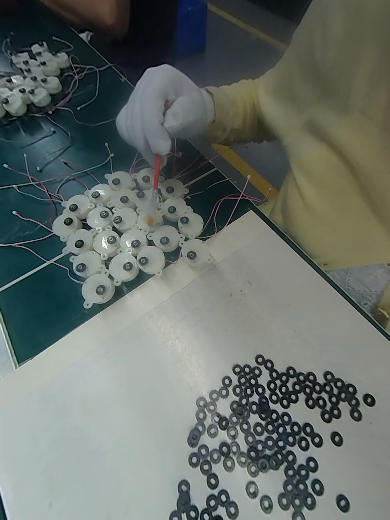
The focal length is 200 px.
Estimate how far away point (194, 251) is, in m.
0.23
